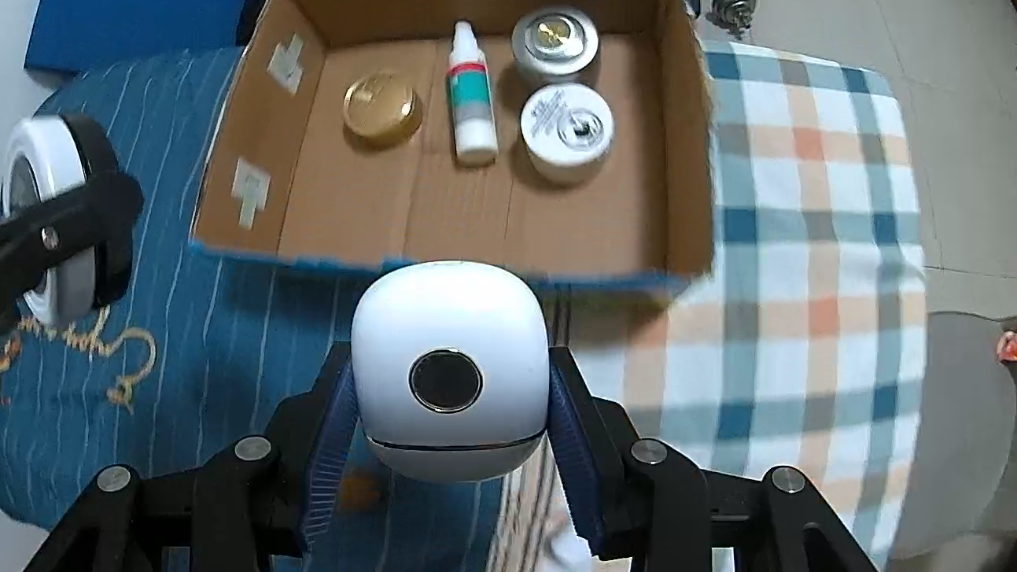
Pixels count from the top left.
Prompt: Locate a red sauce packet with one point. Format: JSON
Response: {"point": null}

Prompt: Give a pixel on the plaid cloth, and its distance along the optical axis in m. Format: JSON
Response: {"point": [815, 186], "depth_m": 0.314}

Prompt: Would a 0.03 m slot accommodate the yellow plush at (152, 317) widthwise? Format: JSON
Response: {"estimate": null}

